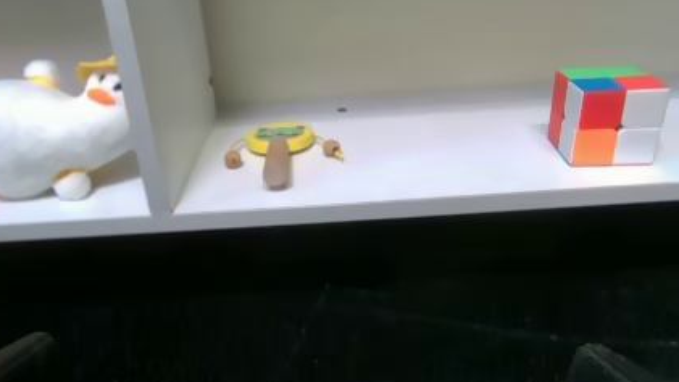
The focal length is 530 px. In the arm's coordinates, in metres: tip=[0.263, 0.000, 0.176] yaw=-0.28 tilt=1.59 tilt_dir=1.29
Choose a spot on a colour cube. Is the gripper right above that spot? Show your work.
Colour cube: at (610, 100)
Where the gripper would land: below the image
Error right in the image ≈ 0.163 m
Error up in the image ≈ 0.223 m
Image right, in the arm's axes = (cos(yaw), sin(yaw)) = (cos(-0.28), sin(-0.28)) = (0.961, -0.276)
Image up, in the arm's axes = (-sin(yaw), cos(yaw)) = (0.276, 0.961)
Move = error right * image right + error up * image up = 0.163 * (0.961, -0.276) + 0.223 * (0.276, 0.961) = (0.218, 0.169) m
Target = tip + move = (0.263, 0.000) + (0.218, 0.169) = (0.481, 0.169) m
Length of the move = sqrt(0.218^2 + 0.169^2) = 0.276 m
Lined up (within 0.02 m)? 0.276 >= 0.02, so no
